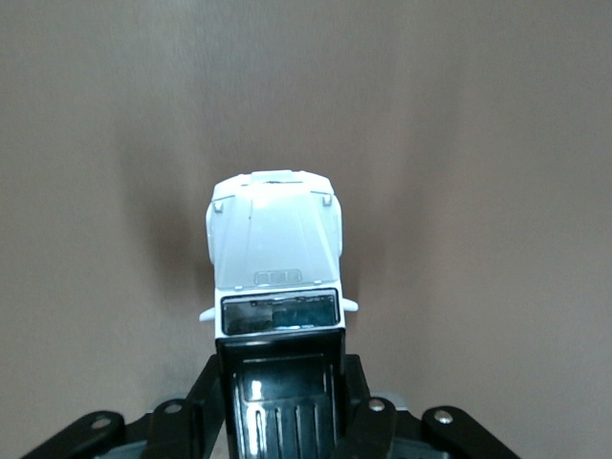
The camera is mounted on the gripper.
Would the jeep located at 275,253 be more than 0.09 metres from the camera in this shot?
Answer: Yes
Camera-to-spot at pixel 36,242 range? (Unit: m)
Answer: Approx. 0.151 metres
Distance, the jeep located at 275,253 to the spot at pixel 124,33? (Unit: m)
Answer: Approx. 0.103 metres
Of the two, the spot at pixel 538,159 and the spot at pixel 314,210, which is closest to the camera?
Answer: The spot at pixel 314,210
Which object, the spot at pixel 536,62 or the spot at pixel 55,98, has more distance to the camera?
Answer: The spot at pixel 536,62
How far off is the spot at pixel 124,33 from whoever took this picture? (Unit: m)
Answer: Approx. 0.141 metres
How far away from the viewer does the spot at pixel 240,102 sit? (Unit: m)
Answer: Approx. 0.152 metres
